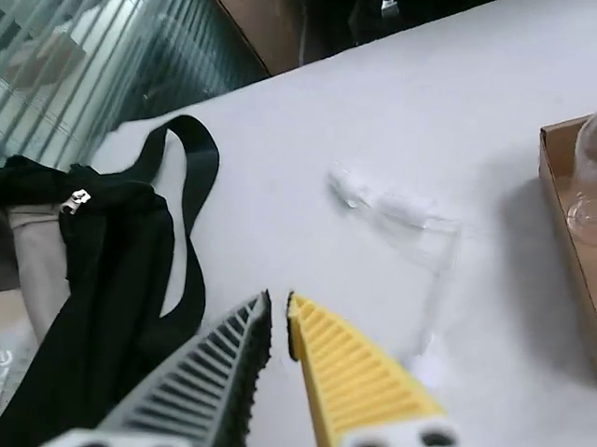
Q1. Quick one: depth of point (x=381, y=276), in m?
A1. 0.328

Q2. What's the depth of point (x=377, y=223) in this frame, in m?
A2. 0.353

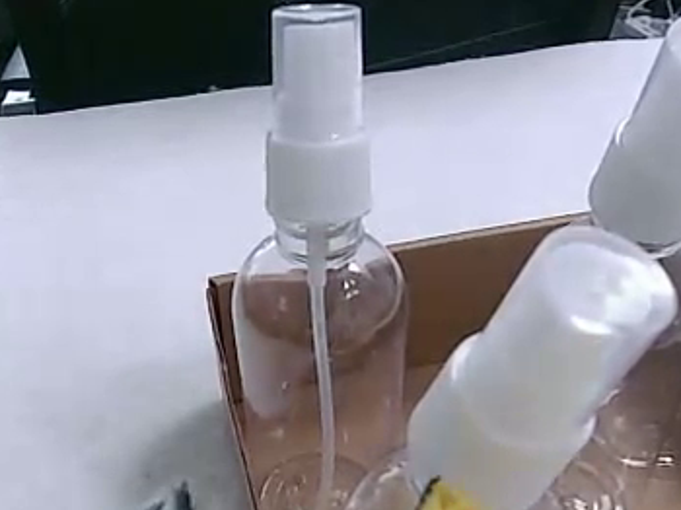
Q3. Quick one: depth of point (x=162, y=90), in m?
A3. 0.674

Q4. What's the depth of the capped corner bottle at pixel (x=551, y=337) in this frame, in m?
A4. 0.119

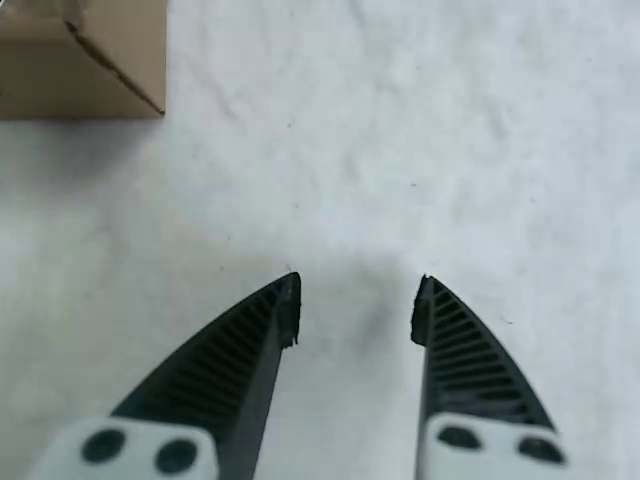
Q5. Quick one: depth of the box at pixel (x=95, y=60), in m?
A5. 0.107

Q6. What's the depth of point (x=612, y=324) in this frame, in m?
A6. 0.143

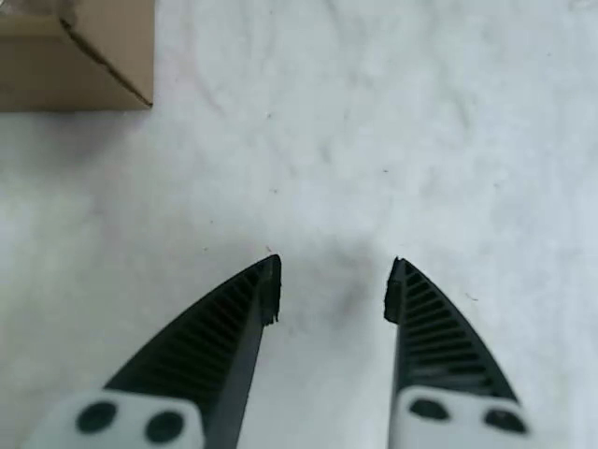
Q7. Quick one: depth of the desk at pixel (x=420, y=112), in m?
A7. 0.149

Q8. What's the depth of point (x=114, y=285) in this frame, in m?
A8. 0.150

